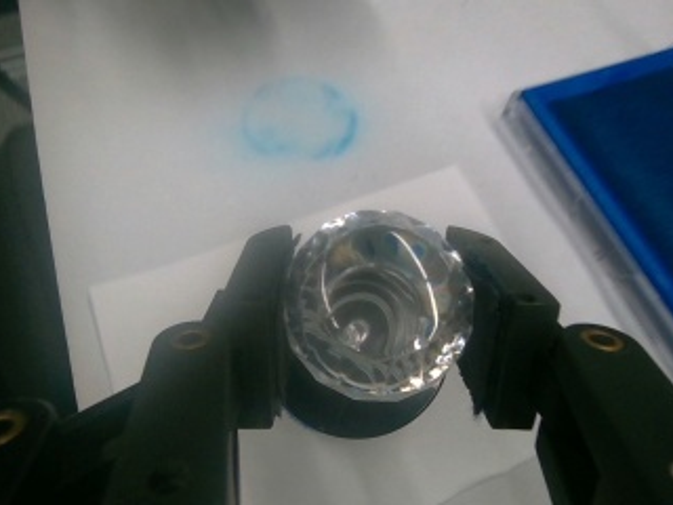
<question>please estimate depth for the stamp at <377, 306>
(in m) Format: JSON</question>
<answer>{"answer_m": 0.089}</answer>
<question>How far is the spot at pixel <558, 24> from where the picture was taken (m)? Format: JSON</question>
<answer>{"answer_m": 0.226}</answer>
<question>Is the spot at pixel <388, 120> in front of the white paper sheet at <150, 306>, as seen from the camera? Format: JSON</question>
<answer>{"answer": false}</answer>
<question>How far does the spot at pixel <667, 369> lie from the point of view of this shot (m)? Format: JSON</question>
<answer>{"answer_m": 0.154}</answer>
<question>At what distance from the camera does the spot at pixel <453, 388> appear (m)? Format: JSON</question>
<answer>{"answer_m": 0.150}</answer>
<question>the depth at the spot at pixel <552, 47> (m)? Format: JSON</question>
<answer>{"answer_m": 0.219}</answer>
